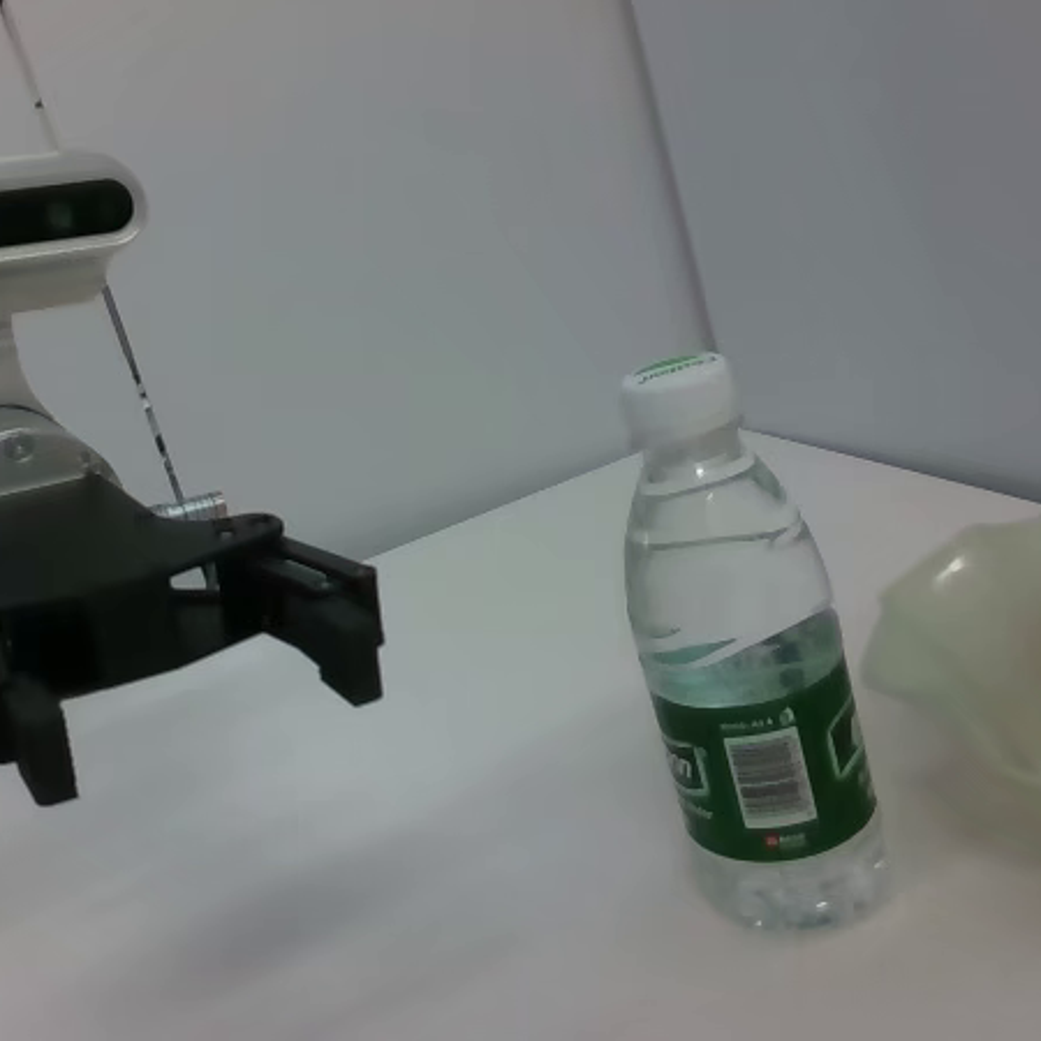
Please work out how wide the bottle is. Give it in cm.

5.7

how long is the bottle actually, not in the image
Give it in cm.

17.9

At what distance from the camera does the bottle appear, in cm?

40.5

